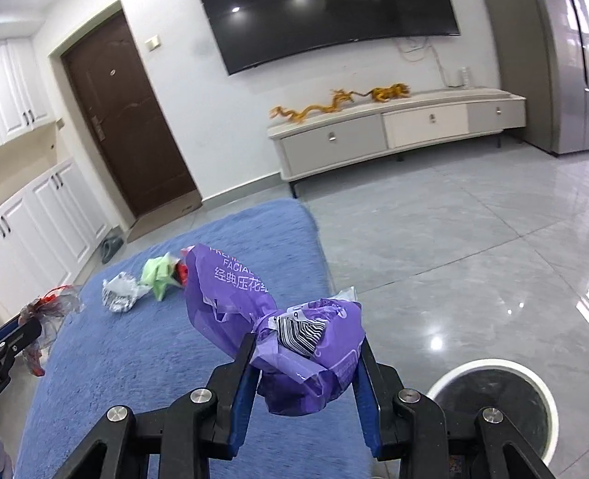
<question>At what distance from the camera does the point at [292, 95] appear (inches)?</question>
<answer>~64.2 inches.</answer>
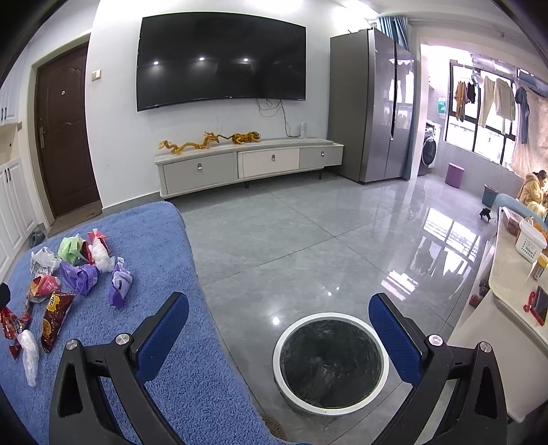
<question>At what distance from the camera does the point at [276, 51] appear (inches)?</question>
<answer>~55.9 inches.</answer>
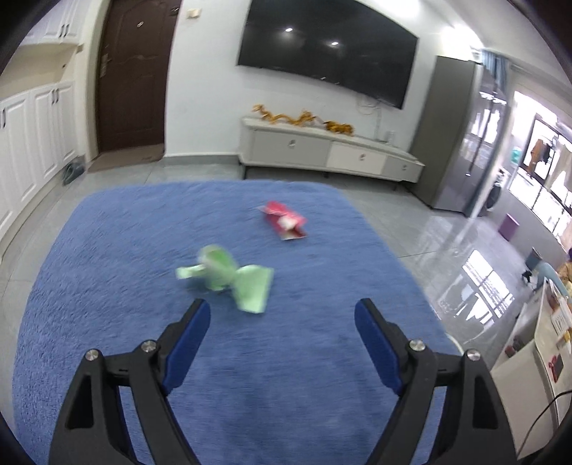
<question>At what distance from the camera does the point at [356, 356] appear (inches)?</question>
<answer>~8.1 inches.</answer>
